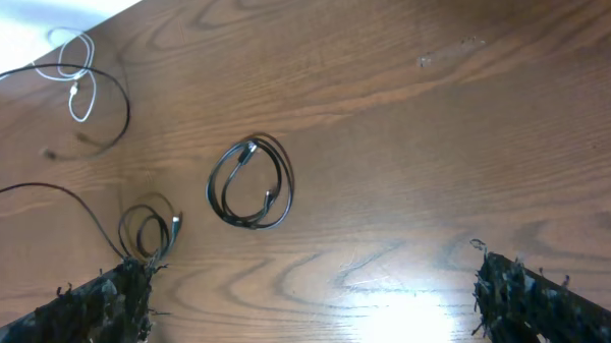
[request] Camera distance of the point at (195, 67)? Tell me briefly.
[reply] About 580 millimetres.
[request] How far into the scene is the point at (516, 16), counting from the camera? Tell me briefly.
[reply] I'd say 390 millimetres.
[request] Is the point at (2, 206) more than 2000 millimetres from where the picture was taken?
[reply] no
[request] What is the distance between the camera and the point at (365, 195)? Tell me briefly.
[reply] Roughly 450 millimetres.
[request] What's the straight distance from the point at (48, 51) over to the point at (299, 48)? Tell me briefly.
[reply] Straight line: 643 millimetres.
